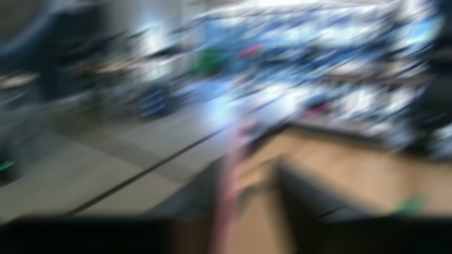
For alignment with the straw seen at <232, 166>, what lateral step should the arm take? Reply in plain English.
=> Should be 0.7 cm left.
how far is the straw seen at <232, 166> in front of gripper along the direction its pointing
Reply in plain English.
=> Close to 3.7 cm.
